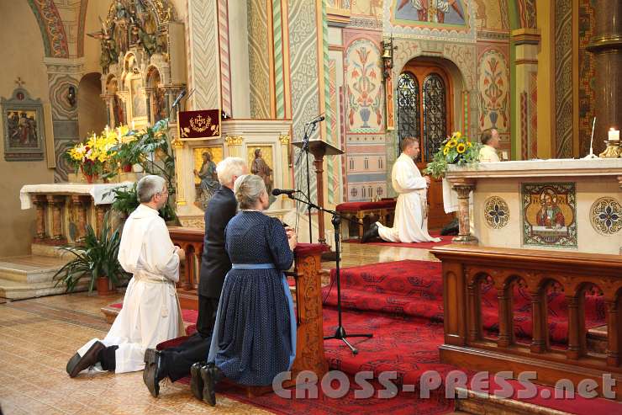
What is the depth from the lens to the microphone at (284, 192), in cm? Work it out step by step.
Opposite edges: (272, 190), (299, 191)
True size across the view ≈ 20.2 cm
Size in pixels = √((299 − 272)² + (191 − 190)²) = 27 px
Focal length ≈ 790 px
Depth = focal length × true size ÷ size in pixels = 790 × 20.2 ÷ 27 = 591.0 cm
